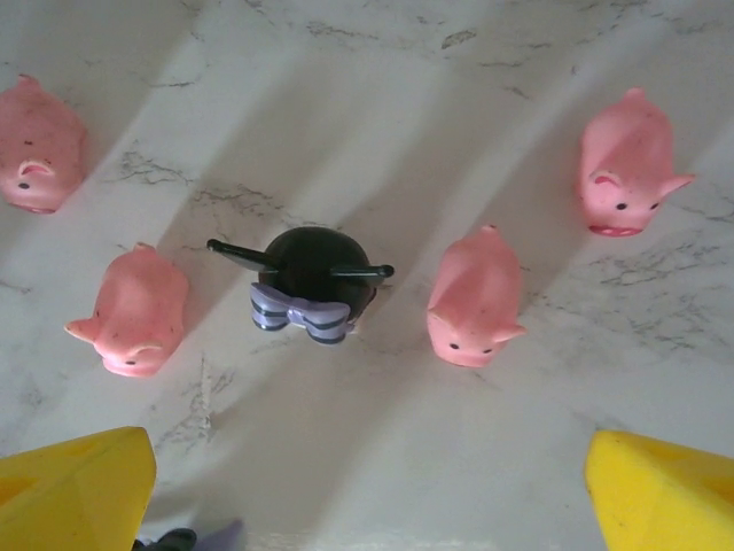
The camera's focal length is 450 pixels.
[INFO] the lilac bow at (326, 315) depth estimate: 13 cm
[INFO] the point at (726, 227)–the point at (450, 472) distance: 14 cm
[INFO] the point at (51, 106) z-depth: 17 cm
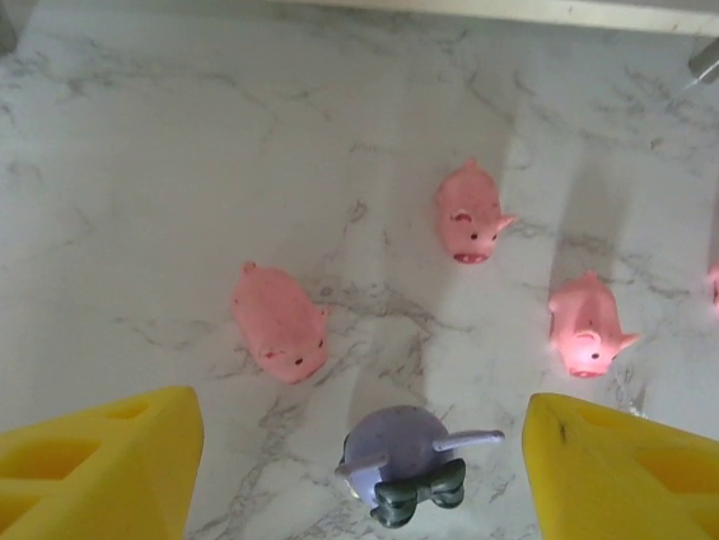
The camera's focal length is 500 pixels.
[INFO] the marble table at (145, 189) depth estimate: 22 cm
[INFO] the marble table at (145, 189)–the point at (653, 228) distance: 29 cm
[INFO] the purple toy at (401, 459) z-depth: 16 cm
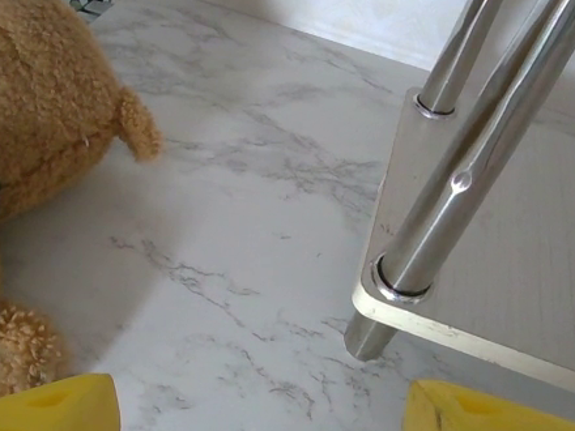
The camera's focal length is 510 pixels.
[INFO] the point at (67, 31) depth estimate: 28 cm
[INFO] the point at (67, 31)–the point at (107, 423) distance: 25 cm
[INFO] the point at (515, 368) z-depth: 24 cm
